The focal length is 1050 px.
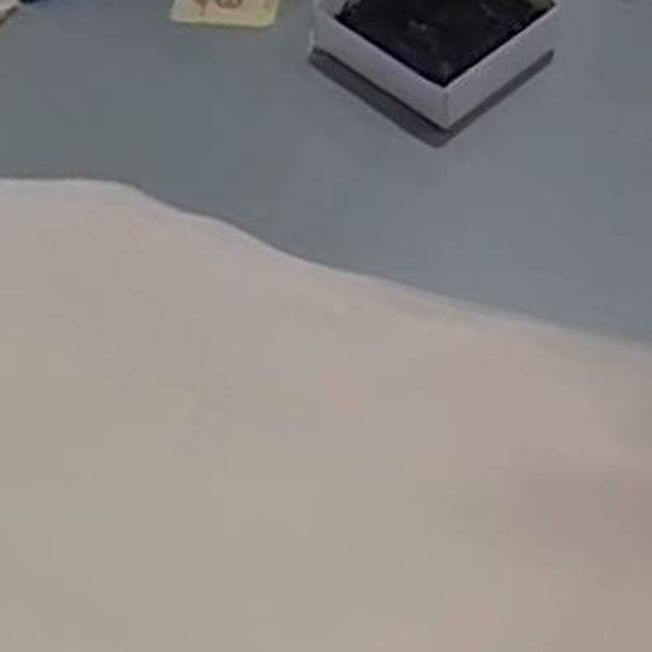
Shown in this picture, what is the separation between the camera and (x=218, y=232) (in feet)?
1.75

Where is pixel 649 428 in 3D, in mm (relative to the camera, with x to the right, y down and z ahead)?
(145, 46, 467)

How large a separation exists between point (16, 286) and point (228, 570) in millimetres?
167

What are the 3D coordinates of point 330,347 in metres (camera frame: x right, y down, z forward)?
(0.002, 0.010, 0.478)

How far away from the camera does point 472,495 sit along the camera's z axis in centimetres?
44.6

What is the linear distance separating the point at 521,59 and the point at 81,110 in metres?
0.25

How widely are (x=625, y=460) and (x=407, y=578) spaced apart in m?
0.11

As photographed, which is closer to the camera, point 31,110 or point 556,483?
point 556,483

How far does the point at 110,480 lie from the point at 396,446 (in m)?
0.12

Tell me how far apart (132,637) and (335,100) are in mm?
339

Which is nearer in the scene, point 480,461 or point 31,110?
point 480,461

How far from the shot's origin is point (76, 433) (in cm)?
43.4

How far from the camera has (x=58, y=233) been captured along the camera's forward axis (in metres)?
0.51

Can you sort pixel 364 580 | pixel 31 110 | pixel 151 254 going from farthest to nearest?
pixel 31 110 > pixel 151 254 > pixel 364 580

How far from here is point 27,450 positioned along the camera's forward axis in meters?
0.43

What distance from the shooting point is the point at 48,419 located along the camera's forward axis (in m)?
0.43

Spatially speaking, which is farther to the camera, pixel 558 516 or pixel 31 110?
pixel 31 110

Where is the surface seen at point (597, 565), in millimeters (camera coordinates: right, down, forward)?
(115, 101, 434)

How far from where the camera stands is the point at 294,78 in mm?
620

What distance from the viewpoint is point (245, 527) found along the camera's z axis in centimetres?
42.3

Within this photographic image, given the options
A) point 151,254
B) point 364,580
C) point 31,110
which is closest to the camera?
point 364,580

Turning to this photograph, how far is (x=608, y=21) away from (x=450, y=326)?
0.25 m

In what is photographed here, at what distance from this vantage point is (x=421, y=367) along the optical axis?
0.48 meters
